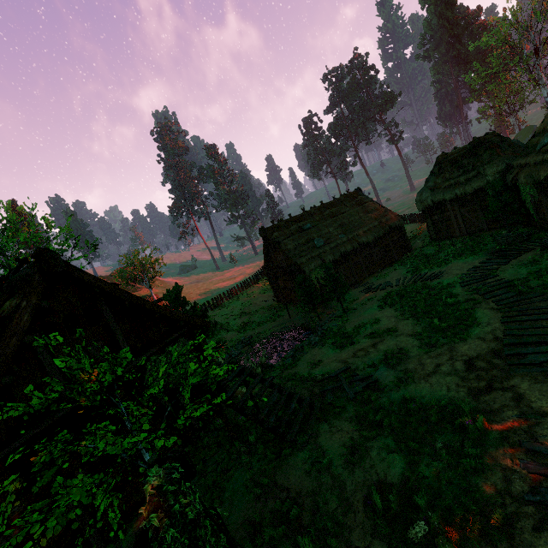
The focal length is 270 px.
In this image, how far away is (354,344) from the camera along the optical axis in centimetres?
1285

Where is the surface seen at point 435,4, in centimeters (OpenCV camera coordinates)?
(3632, -6060, 6166)

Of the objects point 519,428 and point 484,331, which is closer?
point 519,428

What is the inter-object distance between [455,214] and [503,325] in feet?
49.8

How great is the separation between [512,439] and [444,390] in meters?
2.07

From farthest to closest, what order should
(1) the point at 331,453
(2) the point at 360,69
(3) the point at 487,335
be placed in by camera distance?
(2) the point at 360,69 → (3) the point at 487,335 → (1) the point at 331,453

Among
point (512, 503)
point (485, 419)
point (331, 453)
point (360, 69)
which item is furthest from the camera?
point (360, 69)

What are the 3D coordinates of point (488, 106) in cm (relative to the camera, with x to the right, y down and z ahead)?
(4308, -3362, 5503)

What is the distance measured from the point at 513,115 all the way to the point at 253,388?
75667 mm

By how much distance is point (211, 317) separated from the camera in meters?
30.6

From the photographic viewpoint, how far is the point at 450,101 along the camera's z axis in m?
69.1

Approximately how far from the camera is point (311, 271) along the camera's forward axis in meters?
22.5

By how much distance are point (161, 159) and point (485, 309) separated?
82812mm

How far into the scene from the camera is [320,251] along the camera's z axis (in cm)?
2344

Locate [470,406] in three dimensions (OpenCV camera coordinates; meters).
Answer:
(4.50, 3.03, 6.27)

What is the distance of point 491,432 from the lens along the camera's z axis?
5.87m

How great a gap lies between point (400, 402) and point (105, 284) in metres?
9.82

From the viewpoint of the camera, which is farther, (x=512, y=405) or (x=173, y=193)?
(x=173, y=193)

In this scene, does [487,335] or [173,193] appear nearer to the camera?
[487,335]

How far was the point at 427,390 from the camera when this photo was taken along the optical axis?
7.97 m

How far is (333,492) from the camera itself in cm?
622

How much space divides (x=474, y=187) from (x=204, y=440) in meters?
22.5

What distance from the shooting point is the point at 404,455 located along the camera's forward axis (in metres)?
6.14
